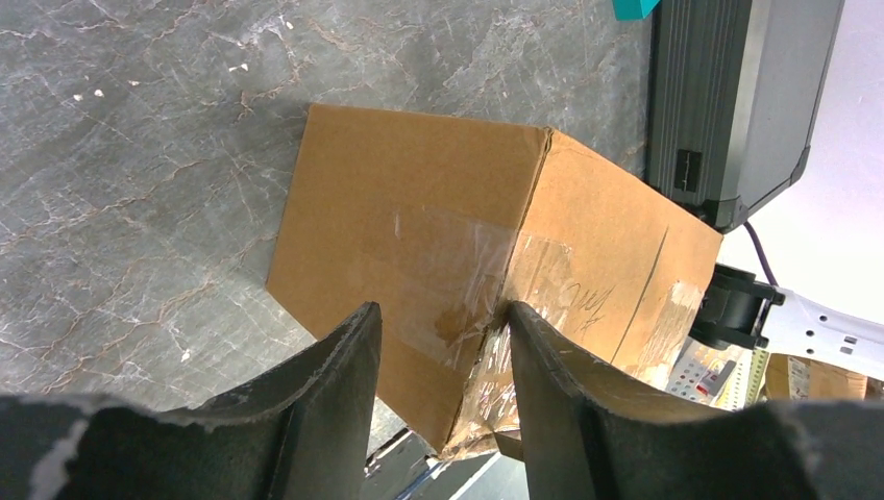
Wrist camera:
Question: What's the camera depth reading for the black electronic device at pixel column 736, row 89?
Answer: Its depth is about 40.1 centimeters.

